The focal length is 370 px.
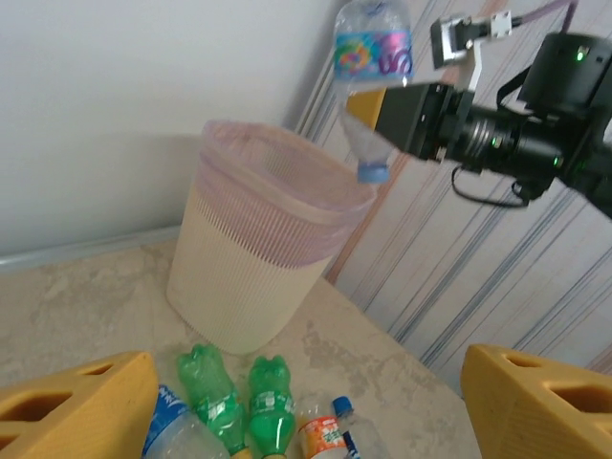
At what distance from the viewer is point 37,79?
52.1 centimetres

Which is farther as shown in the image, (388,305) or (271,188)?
(388,305)

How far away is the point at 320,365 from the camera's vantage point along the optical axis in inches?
25.98

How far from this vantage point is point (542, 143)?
12.99 inches

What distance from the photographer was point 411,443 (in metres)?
0.602

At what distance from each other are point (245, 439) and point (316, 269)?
243 millimetres

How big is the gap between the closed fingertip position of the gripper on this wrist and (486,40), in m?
0.332

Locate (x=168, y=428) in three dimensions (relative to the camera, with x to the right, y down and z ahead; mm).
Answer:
(-147, 222, 407)

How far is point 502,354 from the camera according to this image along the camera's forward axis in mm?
83

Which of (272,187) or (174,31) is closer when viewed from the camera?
(272,187)

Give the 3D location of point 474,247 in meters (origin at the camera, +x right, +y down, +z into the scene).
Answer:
(0.354, 0.041, 0.762)

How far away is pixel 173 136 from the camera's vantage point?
0.752 meters

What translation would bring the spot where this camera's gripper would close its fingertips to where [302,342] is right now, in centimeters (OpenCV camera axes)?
(0.0, 18.0, 59.6)

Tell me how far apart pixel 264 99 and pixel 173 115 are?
0.790ft

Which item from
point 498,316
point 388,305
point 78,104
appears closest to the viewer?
point 78,104

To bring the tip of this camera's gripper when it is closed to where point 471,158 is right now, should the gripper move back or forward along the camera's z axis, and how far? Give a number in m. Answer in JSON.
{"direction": "forward", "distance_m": 0.248}

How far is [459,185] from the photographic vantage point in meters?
0.764

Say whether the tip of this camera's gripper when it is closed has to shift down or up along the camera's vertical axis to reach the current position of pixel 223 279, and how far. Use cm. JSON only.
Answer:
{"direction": "down", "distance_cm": 4.1}

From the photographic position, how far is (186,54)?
0.664 metres

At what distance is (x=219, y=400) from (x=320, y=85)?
0.728m

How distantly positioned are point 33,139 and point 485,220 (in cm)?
80.9

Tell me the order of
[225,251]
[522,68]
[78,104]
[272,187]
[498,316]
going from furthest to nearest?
[498,316] → [522,68] → [78,104] → [225,251] → [272,187]

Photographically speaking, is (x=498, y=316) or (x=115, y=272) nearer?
(x=115, y=272)

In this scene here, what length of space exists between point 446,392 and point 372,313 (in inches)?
9.56

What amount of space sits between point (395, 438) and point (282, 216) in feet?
1.376

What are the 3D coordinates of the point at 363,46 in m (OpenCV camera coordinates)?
(0.054, -0.158, 0.324)

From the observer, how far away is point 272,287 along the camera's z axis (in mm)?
520
